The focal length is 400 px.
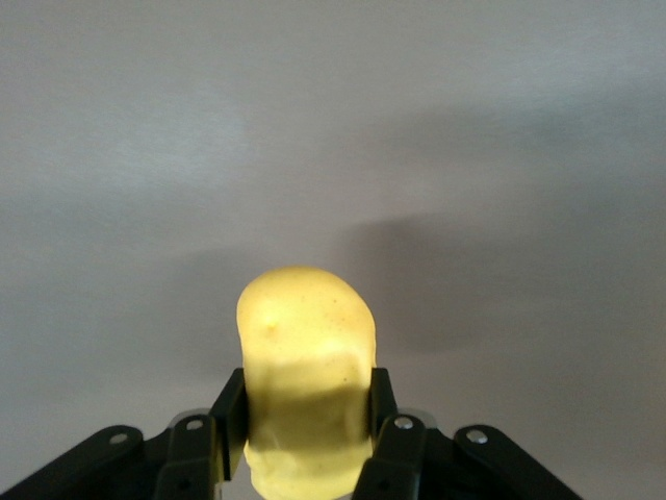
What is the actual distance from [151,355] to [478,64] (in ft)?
0.940

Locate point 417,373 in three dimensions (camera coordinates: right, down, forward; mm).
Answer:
(57, 83, 279)

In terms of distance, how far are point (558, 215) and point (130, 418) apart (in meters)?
0.333

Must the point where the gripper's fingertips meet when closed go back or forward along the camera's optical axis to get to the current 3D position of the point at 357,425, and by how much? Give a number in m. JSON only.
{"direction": "back", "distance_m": 0.026}

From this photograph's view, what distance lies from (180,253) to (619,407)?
31.9 centimetres

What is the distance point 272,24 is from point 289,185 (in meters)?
0.092

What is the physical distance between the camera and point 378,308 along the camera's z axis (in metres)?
0.269

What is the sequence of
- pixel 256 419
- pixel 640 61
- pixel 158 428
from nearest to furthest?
pixel 256 419 → pixel 640 61 → pixel 158 428

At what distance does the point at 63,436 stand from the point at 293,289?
293mm

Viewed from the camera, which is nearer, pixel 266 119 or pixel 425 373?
pixel 266 119

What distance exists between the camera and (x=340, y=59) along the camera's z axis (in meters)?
0.232

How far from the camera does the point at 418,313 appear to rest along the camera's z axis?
0.268 meters

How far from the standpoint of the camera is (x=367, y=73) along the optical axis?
0.764ft

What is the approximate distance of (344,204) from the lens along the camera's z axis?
253 mm

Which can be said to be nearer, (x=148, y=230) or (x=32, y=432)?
(x=148, y=230)

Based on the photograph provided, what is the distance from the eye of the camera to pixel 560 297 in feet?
0.856

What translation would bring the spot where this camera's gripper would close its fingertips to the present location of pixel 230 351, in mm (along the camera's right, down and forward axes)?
(-64, 6, 119)

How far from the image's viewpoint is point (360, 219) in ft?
0.836

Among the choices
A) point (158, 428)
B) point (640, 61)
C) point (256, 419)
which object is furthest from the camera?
point (158, 428)

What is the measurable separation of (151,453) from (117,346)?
209 mm

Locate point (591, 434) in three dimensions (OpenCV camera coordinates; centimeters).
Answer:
(18.2, 12.8, 28.4)

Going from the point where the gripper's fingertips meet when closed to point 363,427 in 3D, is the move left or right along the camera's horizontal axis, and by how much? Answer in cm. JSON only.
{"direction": "right", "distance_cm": 2.0}

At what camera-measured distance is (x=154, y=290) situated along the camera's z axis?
10.84 inches

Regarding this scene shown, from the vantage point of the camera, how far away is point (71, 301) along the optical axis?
0.923ft

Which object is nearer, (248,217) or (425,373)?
(248,217)

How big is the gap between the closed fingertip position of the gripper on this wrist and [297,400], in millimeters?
32

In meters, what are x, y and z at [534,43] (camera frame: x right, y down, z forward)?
(0.111, -0.118, 0.224)
